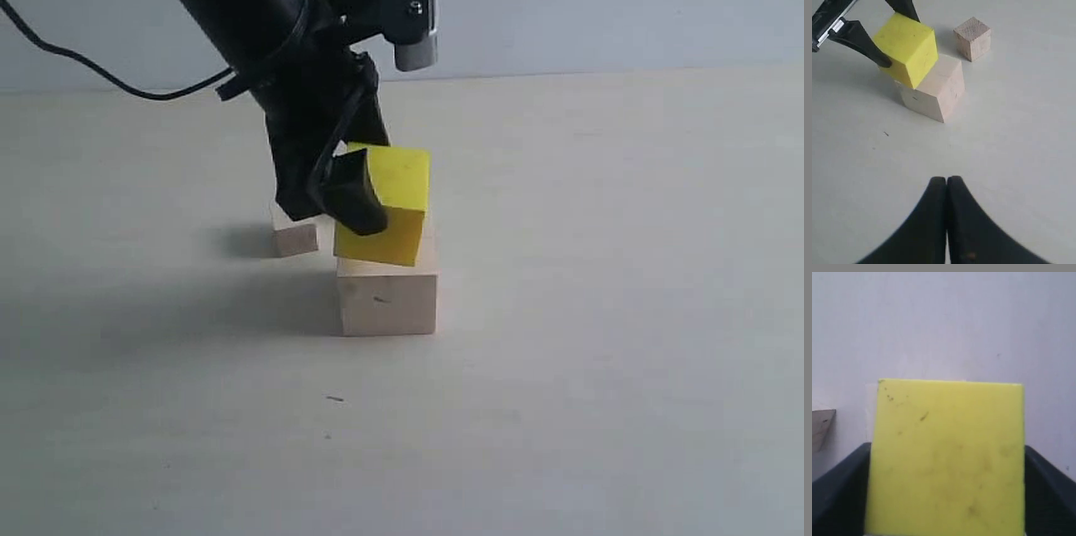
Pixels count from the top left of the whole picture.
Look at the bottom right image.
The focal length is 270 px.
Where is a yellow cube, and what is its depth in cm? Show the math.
Location: (947, 459)
Endpoints: (870, 456), (1023, 456)
Span in the image = 1023 - 870 = 153 px
Physical span ≈ 5.7 cm
Depth = focal length * physical span / span in the image = 270 * 5.7 / 153 = 10.1 cm
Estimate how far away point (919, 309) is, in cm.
28.8
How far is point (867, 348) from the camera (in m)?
0.291
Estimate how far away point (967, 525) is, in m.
0.100
